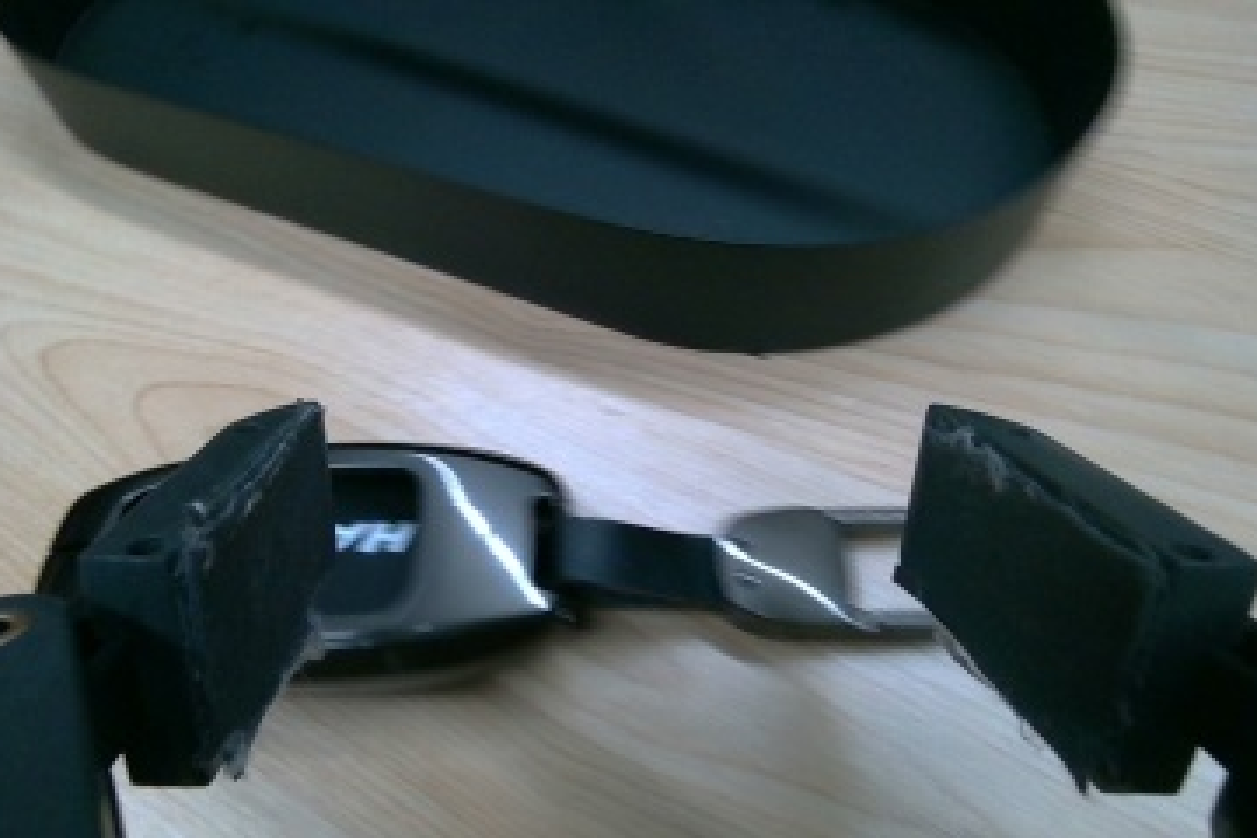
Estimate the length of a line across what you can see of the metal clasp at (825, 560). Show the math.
Actual size ≈ 2.1 cm
Edge pixels: (825, 511), (825, 633)
Apparent size = 633 - 511 = 122 px
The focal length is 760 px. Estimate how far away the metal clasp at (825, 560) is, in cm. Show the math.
Distance = focal length · actual size / apparent size = 760 · 2.1 / 122 = 13.1 cm
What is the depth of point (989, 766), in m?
0.110
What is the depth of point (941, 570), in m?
0.087
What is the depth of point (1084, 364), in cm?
14.9
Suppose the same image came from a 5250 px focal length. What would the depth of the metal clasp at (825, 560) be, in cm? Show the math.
Distance = focal length · actual size / apparent size = 5250 · 2.1 / 122 = 90.4 cm
